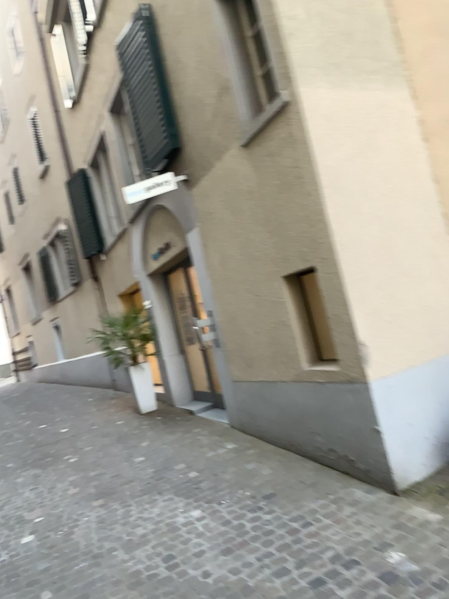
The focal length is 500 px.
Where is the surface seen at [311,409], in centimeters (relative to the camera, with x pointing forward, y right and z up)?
(393, 67, -87)

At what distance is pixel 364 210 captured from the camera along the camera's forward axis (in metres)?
3.43

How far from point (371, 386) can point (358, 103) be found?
1.97m

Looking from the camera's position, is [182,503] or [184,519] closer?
[184,519]

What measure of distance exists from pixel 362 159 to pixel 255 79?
1.23 metres

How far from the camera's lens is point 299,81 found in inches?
132

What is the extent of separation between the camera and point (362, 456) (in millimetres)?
3414

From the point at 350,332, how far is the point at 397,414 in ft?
2.01

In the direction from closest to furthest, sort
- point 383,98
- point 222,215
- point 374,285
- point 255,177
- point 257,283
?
point 374,285 < point 383,98 < point 255,177 < point 257,283 < point 222,215

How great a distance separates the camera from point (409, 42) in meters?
3.77

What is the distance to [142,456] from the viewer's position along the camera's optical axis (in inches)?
197

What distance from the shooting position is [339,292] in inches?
130

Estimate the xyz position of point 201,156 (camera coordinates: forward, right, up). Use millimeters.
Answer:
(4887, -235, 1368)

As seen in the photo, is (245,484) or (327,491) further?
(245,484)

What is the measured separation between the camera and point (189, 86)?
191 inches

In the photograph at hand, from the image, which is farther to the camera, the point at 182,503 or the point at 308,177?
the point at 182,503

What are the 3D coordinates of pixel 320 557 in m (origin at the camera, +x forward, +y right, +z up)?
(2.64, 0.50, -1.36)

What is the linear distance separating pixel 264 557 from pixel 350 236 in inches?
79.2

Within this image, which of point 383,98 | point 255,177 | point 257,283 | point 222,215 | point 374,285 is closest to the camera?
point 374,285

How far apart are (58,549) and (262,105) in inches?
140

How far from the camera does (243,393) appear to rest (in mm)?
4961

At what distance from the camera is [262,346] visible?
14.6 feet

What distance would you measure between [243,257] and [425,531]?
2.57m
